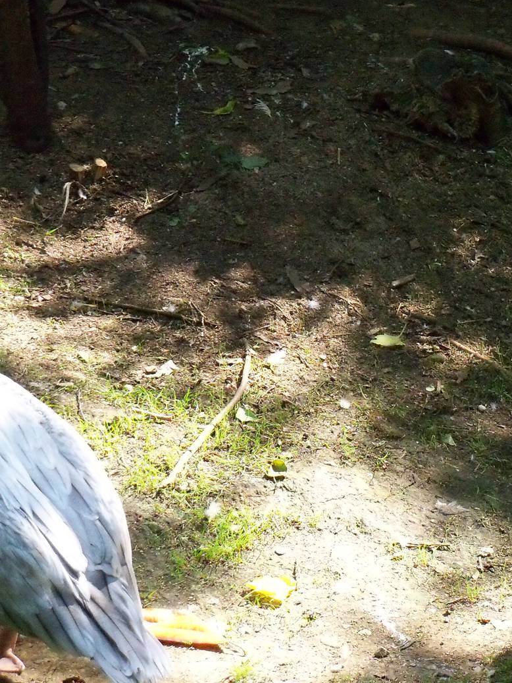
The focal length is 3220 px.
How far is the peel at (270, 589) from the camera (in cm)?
560.6
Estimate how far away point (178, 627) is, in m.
5.16
